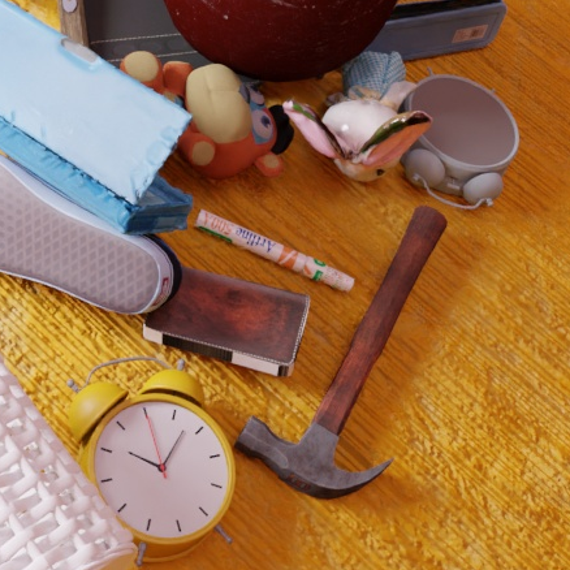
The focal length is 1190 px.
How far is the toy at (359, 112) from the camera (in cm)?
112.2
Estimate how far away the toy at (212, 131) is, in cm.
105.5
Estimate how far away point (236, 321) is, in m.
0.949
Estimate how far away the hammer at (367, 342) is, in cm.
99.4
